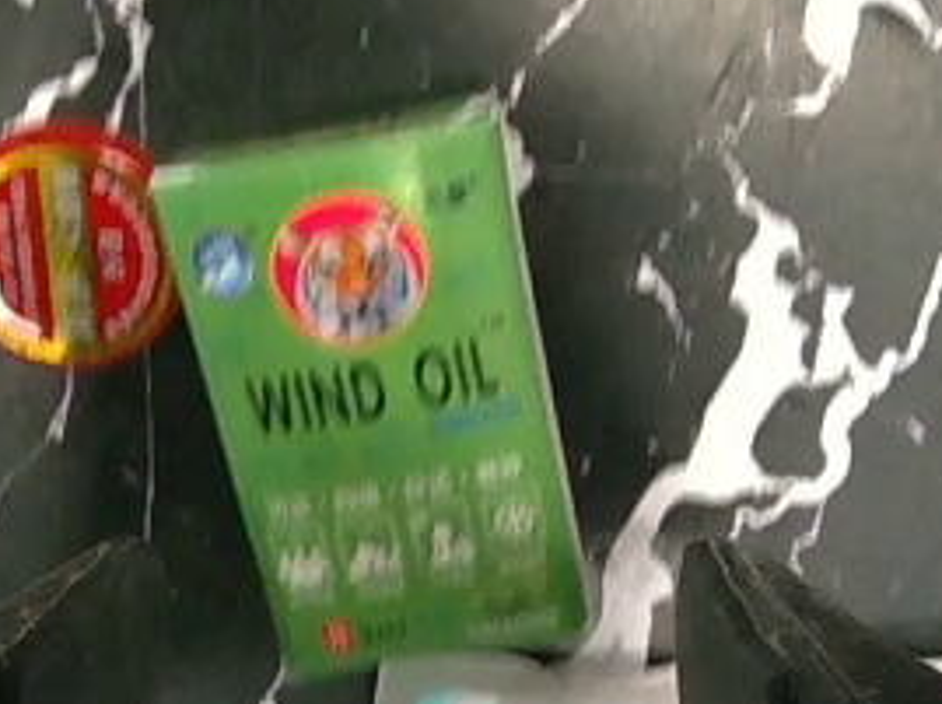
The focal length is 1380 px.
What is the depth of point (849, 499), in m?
0.167
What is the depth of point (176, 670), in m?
0.170
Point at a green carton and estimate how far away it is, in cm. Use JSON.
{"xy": [355, 271], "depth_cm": 13.2}
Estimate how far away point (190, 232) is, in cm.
13.2
